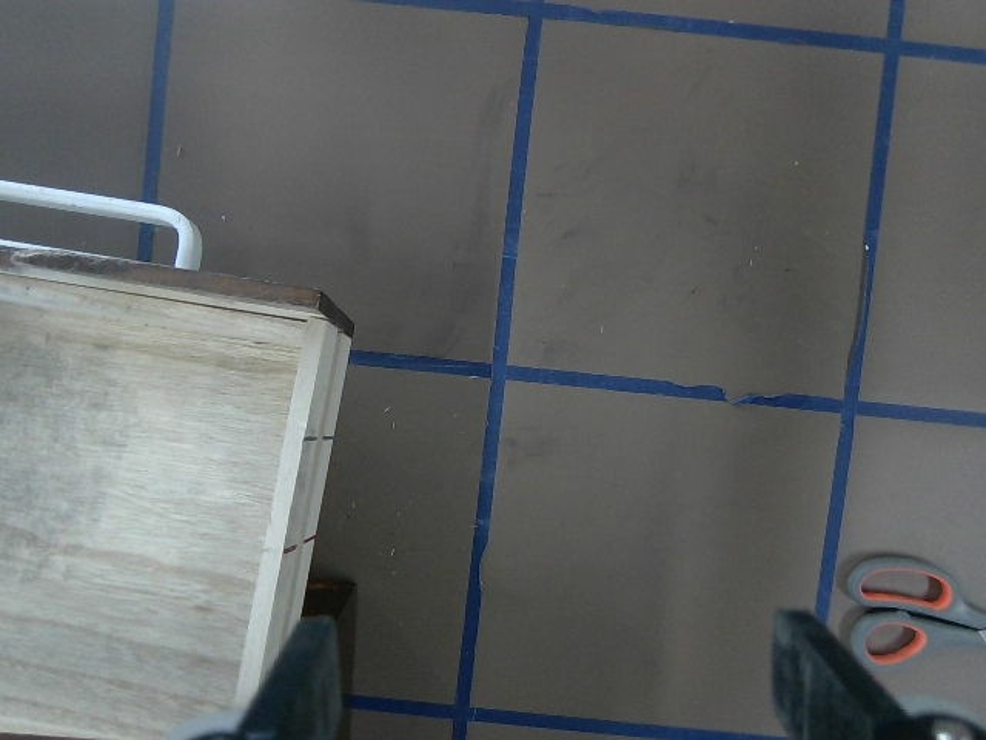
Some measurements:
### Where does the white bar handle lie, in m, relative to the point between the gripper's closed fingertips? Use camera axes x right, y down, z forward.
-0.252, -0.149, 0.201

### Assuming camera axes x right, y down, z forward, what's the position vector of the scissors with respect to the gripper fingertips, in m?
0.285, 0.111, 0.324

